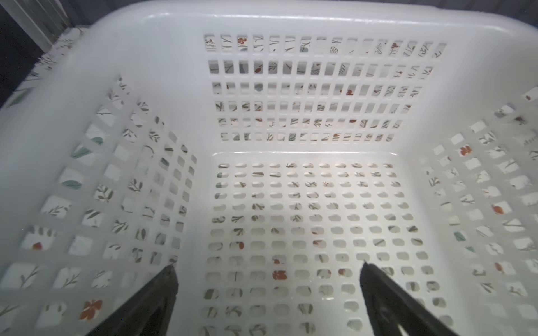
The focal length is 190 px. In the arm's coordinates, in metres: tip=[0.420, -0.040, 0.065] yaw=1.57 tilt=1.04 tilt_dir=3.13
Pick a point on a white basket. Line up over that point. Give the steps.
White basket: pixel (370, 105)
Where the gripper would land: (266, 283)
Error right in the image ≈ 0.088 m
Error up in the image ≈ 0.119 m
Image right, in the arm's axes = (cos(yaw), sin(yaw)) = (cos(1.57), sin(1.57)) = (0.001, 1.000)
Image up, in the arm's axes = (-sin(yaw), cos(yaw)) = (-1.000, 0.001)
Move = error right * image right + error up * image up = 0.088 * (0.001, 1.000) + 0.119 * (-1.000, 0.001) = (-0.119, 0.088) m
Goal = tip + move = (0.420, -0.040) + (-0.119, 0.088) = (0.301, 0.048) m
Length of the move = sqrt((-0.119)^2 + 0.088^2) = 0.148 m
Already lined up (within 0.02 m)? 0.148 >= 0.02, so no
